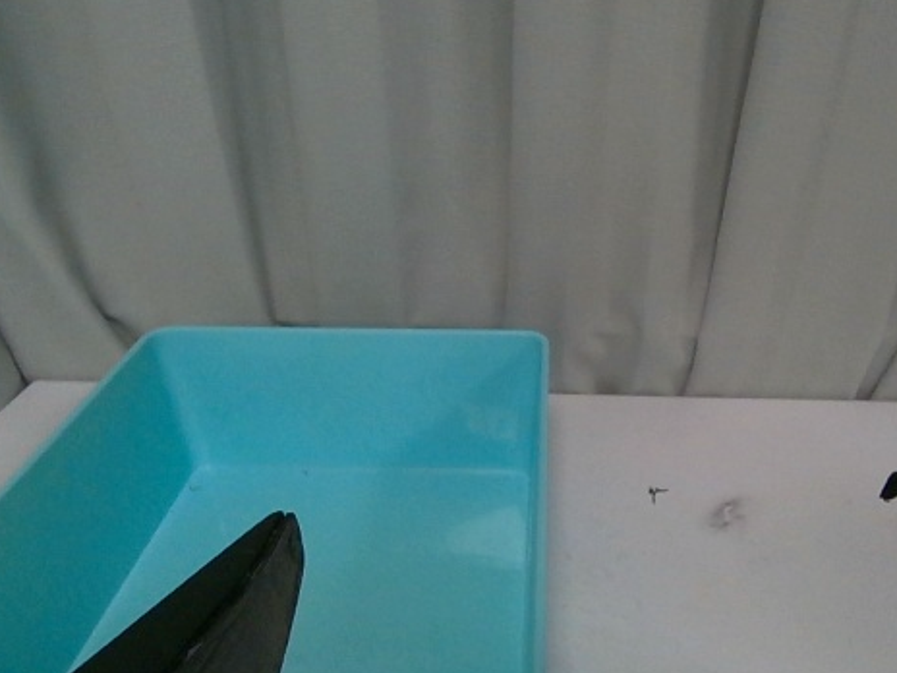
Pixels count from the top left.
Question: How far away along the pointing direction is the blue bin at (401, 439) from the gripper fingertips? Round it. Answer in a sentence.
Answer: I'd say 0.33 m.

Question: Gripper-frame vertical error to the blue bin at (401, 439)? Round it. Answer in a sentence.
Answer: Shift 0.23 m down.

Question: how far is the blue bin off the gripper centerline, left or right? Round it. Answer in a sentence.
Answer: It's 0.09 m to the left.

